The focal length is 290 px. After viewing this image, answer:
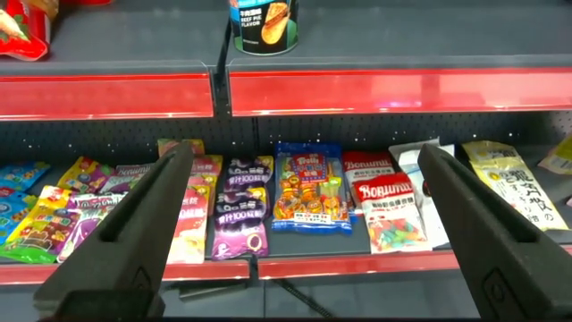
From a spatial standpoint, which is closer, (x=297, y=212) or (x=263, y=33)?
(x=263, y=33)

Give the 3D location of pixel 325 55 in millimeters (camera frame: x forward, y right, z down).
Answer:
(273, 37, -104)

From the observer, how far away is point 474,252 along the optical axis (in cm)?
9.5

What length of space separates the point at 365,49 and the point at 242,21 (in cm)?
11.9

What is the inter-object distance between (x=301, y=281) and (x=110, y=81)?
796mm

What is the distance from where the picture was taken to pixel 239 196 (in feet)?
2.058

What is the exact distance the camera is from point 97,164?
0.705 metres

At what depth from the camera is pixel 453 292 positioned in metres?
0.895

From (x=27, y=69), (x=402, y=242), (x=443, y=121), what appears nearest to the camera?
(x=27, y=69)

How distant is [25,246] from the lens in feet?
1.882

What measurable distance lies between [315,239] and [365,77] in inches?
15.40

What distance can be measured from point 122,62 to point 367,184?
1.670 ft

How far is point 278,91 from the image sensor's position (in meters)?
0.261

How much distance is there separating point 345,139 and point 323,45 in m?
0.456

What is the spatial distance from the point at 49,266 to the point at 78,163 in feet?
0.805

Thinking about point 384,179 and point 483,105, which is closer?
point 483,105

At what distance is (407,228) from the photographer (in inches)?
23.09

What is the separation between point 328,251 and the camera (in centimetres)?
56.4

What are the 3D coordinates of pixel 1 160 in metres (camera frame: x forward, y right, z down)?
(0.732, -0.723, -0.015)

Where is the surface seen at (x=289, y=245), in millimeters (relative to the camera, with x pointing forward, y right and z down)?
(568, 6, 155)

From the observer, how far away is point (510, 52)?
0.914 feet

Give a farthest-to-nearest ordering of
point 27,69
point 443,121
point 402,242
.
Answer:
point 443,121 > point 402,242 > point 27,69

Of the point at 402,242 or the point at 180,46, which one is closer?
the point at 180,46
